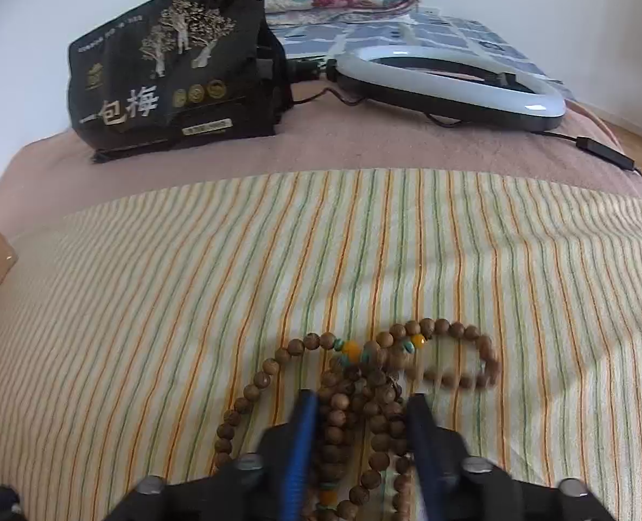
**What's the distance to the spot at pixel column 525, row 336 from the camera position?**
120 mm

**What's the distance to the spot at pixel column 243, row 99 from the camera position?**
242 mm

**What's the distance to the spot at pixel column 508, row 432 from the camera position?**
96 mm

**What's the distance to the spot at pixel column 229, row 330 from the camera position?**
140 mm

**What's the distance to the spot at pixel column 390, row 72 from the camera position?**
253 mm

